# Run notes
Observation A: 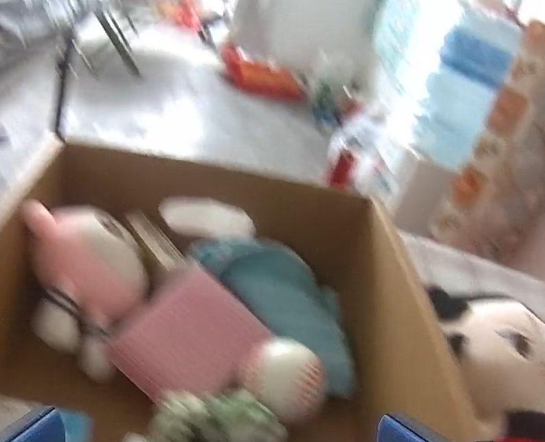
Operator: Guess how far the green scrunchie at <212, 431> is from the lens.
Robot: 28.2cm
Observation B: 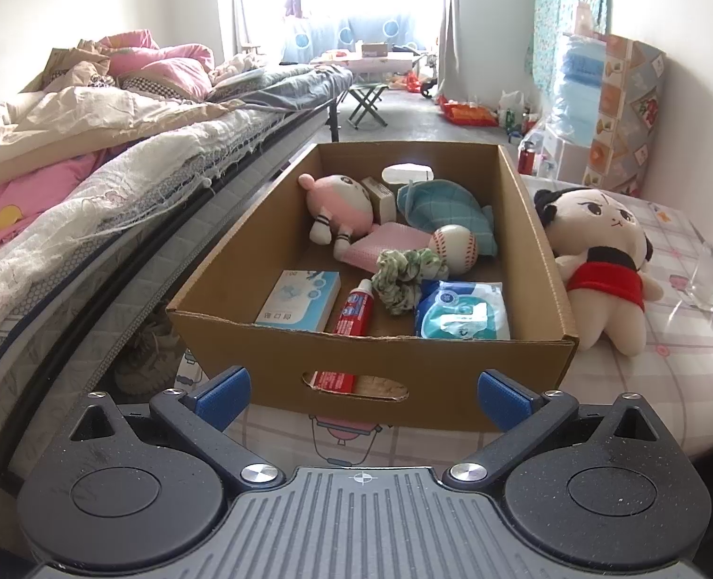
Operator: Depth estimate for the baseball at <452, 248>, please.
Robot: 37.6cm
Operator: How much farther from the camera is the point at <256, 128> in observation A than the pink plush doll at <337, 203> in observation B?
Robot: 163.3cm
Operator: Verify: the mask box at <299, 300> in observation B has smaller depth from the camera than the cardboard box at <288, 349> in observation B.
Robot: Nope
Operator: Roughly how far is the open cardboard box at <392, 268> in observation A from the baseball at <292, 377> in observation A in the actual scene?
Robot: 11.3cm
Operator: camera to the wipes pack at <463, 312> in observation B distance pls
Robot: 28.3cm
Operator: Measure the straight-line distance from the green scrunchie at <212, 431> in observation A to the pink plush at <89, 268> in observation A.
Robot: 14.3cm
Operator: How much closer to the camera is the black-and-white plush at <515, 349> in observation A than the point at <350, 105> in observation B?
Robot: 224.1cm
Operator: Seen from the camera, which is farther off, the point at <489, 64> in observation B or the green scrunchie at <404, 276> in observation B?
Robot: The point at <489, 64> in observation B
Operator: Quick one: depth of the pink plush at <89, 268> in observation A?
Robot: 34.2cm
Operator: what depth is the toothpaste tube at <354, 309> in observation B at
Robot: 35.2cm
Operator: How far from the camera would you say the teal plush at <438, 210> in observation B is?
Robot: 45.7cm
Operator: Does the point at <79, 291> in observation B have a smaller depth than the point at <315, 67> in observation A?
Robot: Yep
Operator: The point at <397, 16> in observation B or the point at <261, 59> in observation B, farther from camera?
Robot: The point at <397, 16> in observation B
